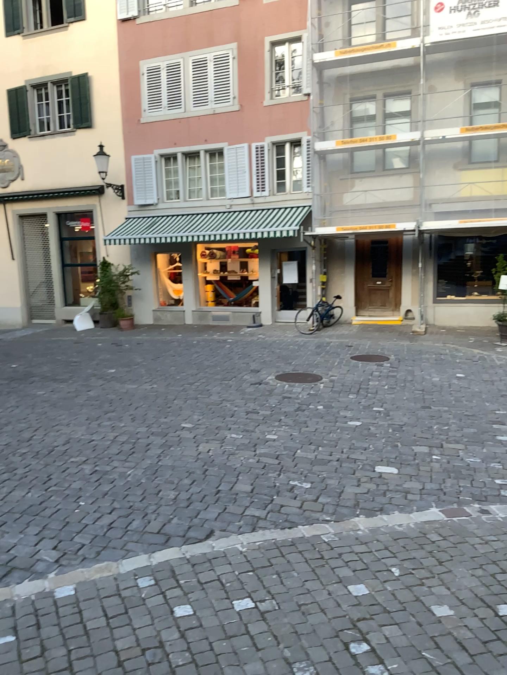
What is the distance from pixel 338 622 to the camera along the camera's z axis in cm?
293

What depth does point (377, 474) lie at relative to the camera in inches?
196

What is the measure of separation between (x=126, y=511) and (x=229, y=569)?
3.77 ft

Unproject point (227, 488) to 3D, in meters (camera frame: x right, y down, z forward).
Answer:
(-0.21, 1.32, 4.72)

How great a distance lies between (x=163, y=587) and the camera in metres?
3.30

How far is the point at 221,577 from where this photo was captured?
3.40 metres

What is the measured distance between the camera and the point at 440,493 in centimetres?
458

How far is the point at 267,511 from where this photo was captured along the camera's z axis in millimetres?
4301

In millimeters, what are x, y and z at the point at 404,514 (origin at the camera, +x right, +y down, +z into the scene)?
(1136, 1382, 4227)

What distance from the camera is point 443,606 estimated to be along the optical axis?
10.1 ft

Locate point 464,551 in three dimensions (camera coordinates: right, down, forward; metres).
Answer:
(1.38, 1.44, 3.67)

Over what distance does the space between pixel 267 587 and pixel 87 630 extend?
3.29ft

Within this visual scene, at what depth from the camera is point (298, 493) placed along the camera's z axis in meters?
4.62

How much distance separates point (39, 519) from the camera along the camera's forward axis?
13.6ft
